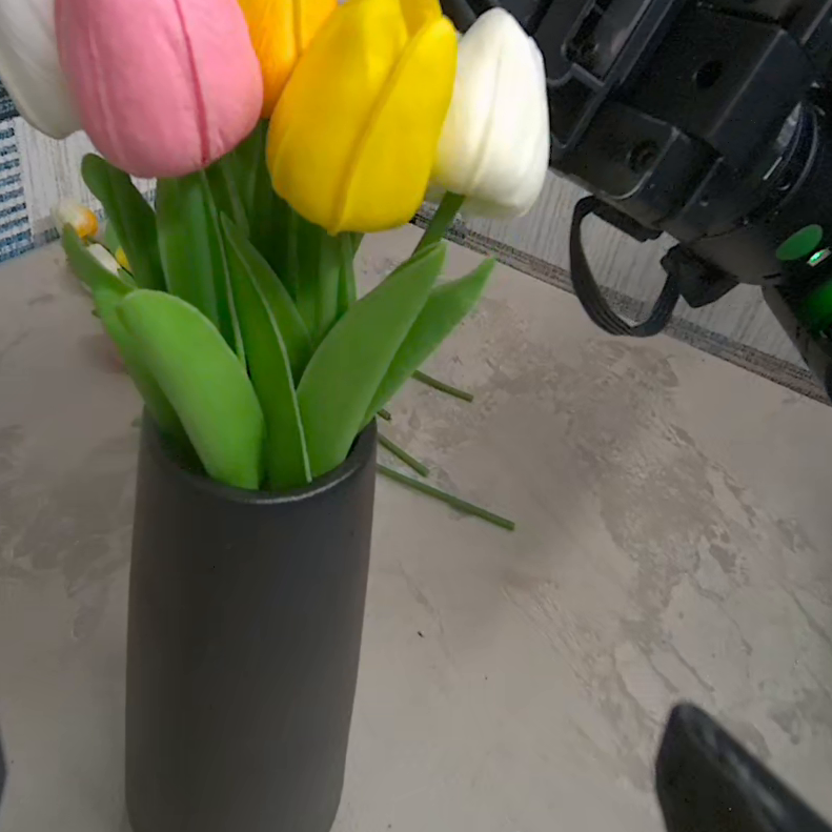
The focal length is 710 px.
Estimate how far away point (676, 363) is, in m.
0.638
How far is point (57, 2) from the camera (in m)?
0.119
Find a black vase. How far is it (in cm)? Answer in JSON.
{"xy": [245, 565], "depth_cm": 19.2}
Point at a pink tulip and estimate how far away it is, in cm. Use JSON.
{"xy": [161, 65], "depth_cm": 12.1}
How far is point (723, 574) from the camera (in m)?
0.457
